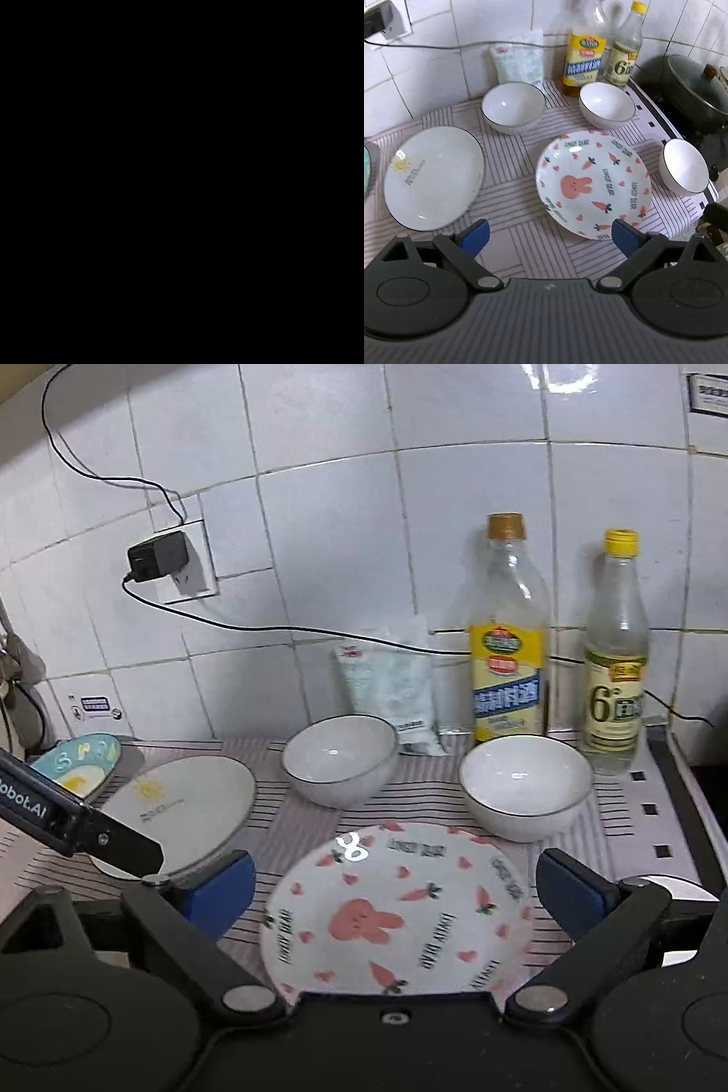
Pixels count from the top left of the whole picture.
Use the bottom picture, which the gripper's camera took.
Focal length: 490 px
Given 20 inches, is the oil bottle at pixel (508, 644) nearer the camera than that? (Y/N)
Y.
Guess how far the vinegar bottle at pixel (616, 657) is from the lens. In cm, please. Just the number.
40.8
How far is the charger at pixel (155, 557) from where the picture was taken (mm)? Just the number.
470
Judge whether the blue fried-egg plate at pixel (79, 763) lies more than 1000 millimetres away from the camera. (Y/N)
N.
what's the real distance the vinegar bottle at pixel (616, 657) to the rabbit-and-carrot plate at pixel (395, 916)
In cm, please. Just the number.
30.1
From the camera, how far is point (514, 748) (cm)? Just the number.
45.6
